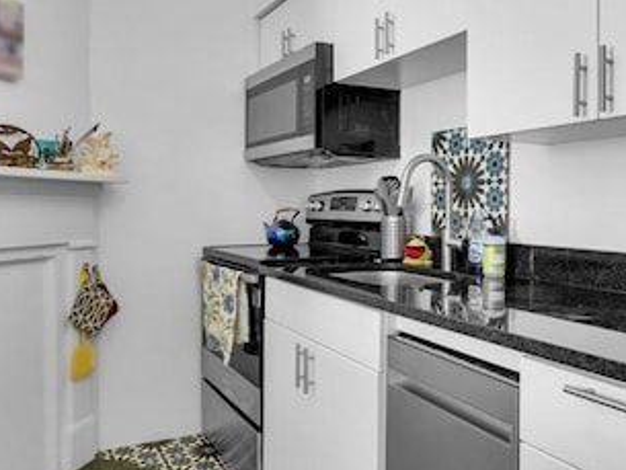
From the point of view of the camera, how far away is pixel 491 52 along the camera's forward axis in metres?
1.51

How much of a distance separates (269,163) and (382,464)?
6.01 feet

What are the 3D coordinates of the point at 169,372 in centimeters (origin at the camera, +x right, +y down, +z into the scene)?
(-70, 68, 292)

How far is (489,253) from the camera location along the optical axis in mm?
1670

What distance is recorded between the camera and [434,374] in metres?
1.32

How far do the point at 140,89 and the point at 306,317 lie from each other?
157cm

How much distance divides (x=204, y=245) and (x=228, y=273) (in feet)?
2.03

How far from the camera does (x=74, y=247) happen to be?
256cm

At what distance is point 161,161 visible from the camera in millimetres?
2856

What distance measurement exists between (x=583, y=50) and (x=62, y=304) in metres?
2.23

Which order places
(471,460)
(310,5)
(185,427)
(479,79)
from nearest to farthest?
(471,460) < (479,79) < (310,5) < (185,427)

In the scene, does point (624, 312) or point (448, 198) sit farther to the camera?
point (448, 198)

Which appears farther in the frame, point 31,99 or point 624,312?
point 31,99

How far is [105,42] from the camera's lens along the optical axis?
2.72 meters

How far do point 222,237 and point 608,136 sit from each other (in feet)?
6.38

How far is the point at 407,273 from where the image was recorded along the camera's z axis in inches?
84.3

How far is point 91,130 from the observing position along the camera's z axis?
2.60m

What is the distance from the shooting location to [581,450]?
97cm

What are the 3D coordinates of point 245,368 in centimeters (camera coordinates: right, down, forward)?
(-27, 54, 238)

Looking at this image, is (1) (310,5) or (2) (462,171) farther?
(1) (310,5)

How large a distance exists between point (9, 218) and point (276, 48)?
1438mm

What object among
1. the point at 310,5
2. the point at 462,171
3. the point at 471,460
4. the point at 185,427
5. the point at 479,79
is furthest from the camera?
the point at 185,427

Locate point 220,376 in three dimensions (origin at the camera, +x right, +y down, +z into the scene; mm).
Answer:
(-413, 639, 2674)
